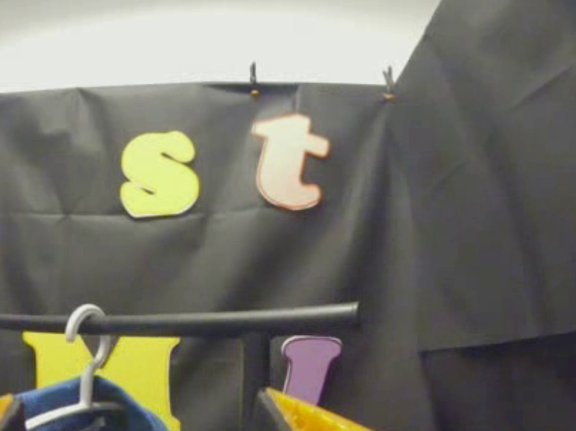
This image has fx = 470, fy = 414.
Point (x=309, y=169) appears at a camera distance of 116 cm.
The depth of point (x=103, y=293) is 93 cm.
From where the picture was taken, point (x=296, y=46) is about 195 cm away.
